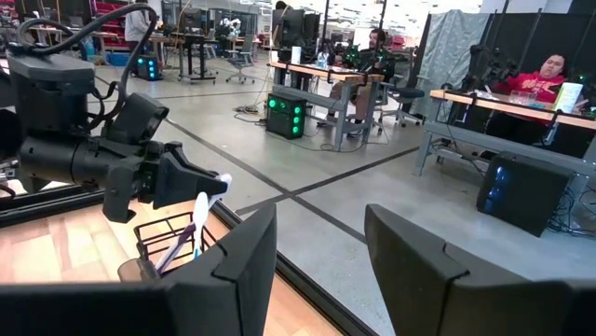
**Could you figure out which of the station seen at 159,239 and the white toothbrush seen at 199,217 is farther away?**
station

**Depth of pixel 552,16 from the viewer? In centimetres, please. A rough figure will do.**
355

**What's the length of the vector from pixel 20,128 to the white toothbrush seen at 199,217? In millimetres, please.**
201

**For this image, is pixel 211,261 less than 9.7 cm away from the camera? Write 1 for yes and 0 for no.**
1

